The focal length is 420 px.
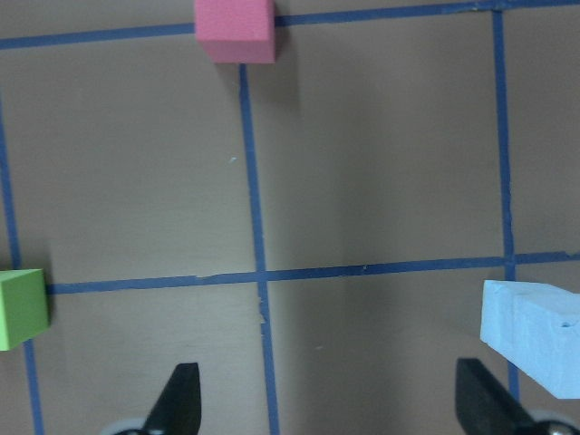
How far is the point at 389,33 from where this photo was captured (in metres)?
0.387

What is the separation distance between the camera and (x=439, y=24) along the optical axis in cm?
38.5

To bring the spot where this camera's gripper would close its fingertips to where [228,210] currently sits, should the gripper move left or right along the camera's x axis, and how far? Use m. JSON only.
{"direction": "left", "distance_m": 0.073}

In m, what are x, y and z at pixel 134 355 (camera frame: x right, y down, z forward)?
(-0.154, 0.133, 0.411)

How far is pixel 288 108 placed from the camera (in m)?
0.393

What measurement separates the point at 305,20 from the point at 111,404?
1.357 ft

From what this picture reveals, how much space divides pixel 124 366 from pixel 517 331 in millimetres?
360

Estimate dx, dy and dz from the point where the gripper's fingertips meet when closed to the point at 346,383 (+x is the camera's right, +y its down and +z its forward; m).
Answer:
(0.040, 0.103, 0.249)

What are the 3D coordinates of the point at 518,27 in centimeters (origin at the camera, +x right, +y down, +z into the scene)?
(20.8, -17.6, 38.5)

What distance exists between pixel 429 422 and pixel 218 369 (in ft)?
0.696

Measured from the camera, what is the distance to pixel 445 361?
1.334 feet

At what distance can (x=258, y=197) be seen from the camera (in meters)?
0.399

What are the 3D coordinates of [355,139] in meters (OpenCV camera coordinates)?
(0.059, -0.075, 0.394)

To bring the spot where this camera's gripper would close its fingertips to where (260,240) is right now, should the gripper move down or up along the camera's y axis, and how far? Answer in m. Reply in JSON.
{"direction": "up", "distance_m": 0.037}

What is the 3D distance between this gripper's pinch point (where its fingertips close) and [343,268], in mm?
244

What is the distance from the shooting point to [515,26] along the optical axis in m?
0.385

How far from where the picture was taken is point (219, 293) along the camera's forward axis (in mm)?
405

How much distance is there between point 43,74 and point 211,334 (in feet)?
0.962

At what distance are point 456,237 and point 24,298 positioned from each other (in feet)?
1.316

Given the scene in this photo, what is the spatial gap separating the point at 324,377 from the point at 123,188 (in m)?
0.266

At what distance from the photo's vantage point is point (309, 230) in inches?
15.76

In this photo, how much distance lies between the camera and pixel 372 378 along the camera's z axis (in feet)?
1.340
